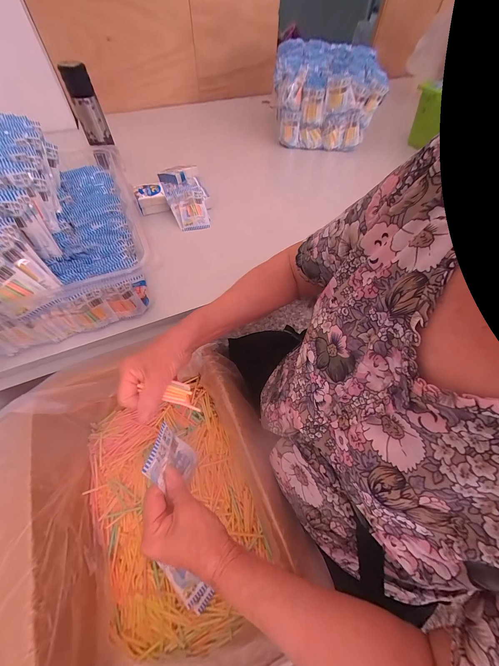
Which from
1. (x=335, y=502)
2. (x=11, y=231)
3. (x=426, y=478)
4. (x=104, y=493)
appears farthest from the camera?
(x=104, y=493)

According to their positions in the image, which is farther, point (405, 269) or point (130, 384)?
point (130, 384)

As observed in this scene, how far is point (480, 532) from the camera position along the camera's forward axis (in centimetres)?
16.9

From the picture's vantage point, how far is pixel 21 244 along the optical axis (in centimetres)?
32.5

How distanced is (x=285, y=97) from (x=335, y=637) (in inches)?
43.84

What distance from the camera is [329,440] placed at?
0.276 m

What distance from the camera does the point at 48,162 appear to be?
1.677ft

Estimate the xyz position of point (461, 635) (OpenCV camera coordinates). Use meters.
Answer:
(0.153, 0.218, 0.183)

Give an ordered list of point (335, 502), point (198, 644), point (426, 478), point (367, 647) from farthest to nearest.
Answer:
point (198, 644), point (335, 502), point (367, 647), point (426, 478)

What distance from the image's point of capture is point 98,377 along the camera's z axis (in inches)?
15.53

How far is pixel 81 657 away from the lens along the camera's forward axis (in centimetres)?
28.1

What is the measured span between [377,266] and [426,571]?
25.8 centimetres

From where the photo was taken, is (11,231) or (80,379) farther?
(80,379)

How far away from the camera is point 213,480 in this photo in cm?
45.7

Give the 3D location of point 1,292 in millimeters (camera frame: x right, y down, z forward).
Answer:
(-315, -51, 321)

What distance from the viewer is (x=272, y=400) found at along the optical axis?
378 mm

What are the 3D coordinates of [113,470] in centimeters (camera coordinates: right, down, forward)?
(-25.5, 25.7, 47.3)

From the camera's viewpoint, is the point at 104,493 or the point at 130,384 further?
the point at 104,493

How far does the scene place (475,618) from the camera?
7.16 inches

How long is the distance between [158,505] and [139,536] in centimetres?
21.5

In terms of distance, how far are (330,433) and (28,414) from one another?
407mm

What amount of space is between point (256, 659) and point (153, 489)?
0.195 meters

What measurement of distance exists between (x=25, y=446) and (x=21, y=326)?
17.6cm
